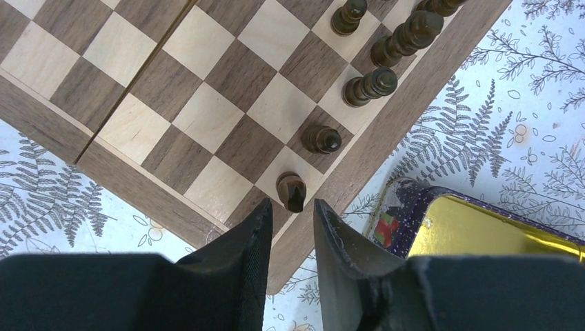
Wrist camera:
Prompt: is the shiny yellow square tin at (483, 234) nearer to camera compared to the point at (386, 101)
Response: no

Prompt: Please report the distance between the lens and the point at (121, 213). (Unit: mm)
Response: 200mm

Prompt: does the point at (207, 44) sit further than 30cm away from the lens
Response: no

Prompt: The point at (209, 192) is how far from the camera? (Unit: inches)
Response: 7.0in

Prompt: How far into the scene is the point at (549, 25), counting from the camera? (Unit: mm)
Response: 212mm

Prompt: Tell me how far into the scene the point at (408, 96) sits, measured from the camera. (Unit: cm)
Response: 18.3cm

